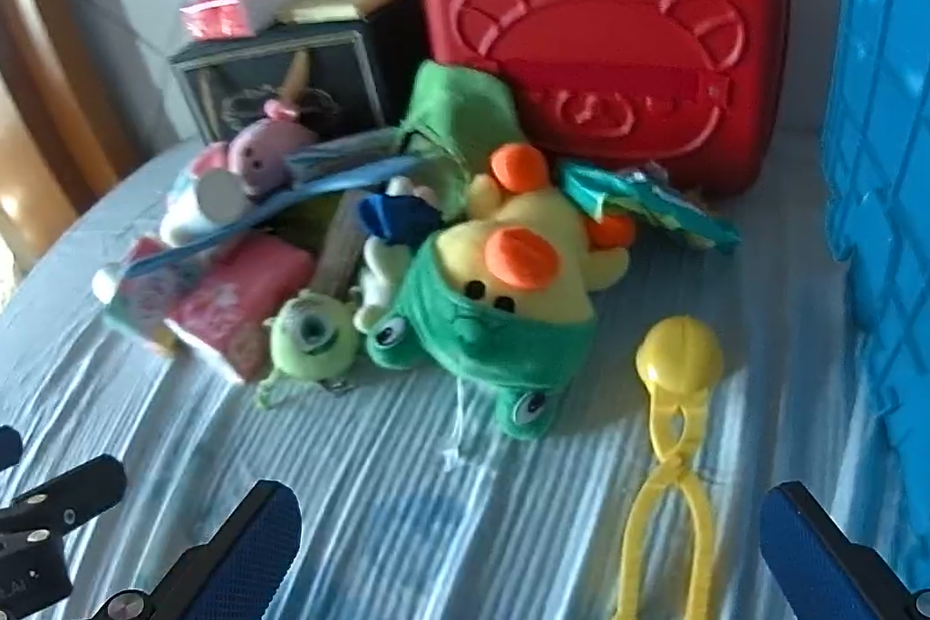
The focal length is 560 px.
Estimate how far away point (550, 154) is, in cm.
47.2
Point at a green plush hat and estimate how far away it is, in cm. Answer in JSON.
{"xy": [503, 352], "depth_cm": 32.2}
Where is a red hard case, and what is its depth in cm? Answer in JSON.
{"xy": [634, 41], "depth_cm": 37.1}
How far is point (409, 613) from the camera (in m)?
0.289
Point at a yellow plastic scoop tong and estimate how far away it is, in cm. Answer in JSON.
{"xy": [679, 355], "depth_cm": 32.8}
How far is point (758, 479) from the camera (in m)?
0.318
